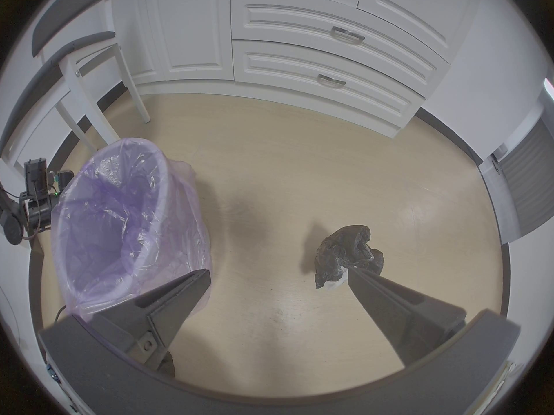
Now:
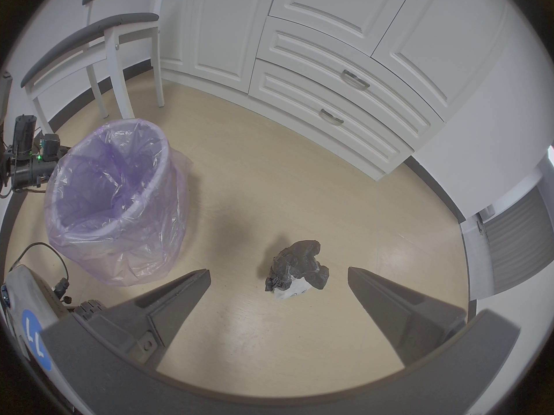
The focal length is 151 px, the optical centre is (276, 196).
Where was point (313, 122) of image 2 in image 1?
[313, 90]
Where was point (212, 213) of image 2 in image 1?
[236, 217]
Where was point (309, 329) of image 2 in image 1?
[365, 310]
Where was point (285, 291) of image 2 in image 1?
[336, 282]
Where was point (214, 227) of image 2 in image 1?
[242, 231]
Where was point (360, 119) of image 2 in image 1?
[362, 76]
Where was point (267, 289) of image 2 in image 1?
[318, 286]
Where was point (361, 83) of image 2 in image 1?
[355, 37]
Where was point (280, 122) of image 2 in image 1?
[277, 101]
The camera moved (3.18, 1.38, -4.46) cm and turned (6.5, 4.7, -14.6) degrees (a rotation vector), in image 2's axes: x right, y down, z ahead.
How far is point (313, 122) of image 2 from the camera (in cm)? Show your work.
Match in image 1: (313, 90)
Lens distortion: too large to triangulate
Depth by eye ~ 63.5 cm
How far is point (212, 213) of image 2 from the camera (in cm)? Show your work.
Match in image 1: (236, 217)
Lens distortion: small
Corrected for the turn = (236, 217) rotated by (-6.5, -4.7, 14.6) degrees = (215, 222)
Parallax in y = 222 - 213 = 9 px, too small to triangulate
Depth by eye ~ 40.5 cm
